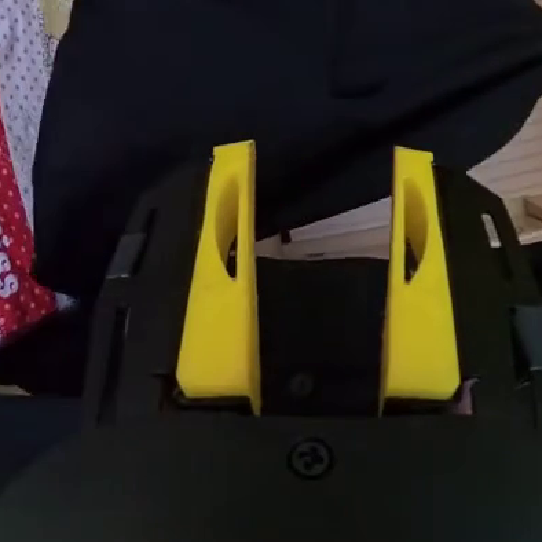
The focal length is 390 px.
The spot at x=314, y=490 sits 54mm from the camera.
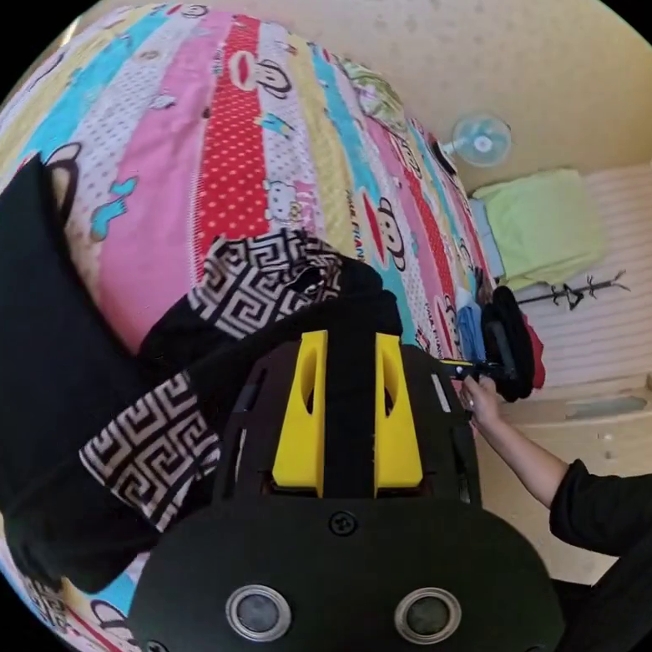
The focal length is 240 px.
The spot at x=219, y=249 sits 231mm from the camera.
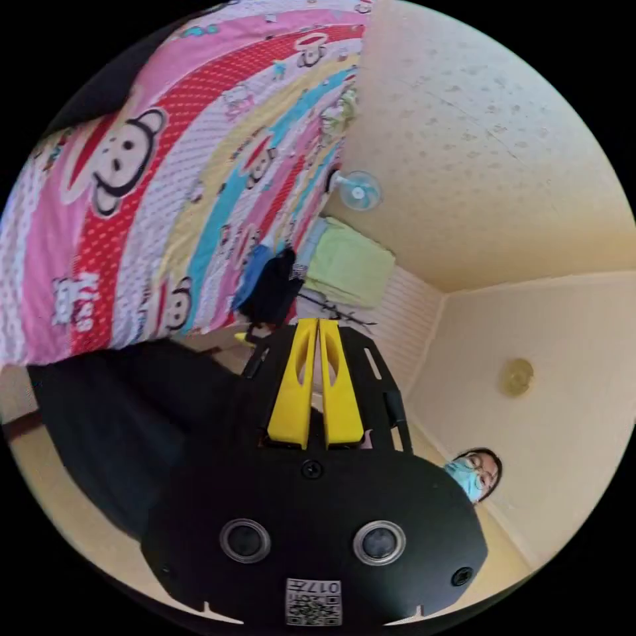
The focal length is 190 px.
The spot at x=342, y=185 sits 1208mm from the camera.
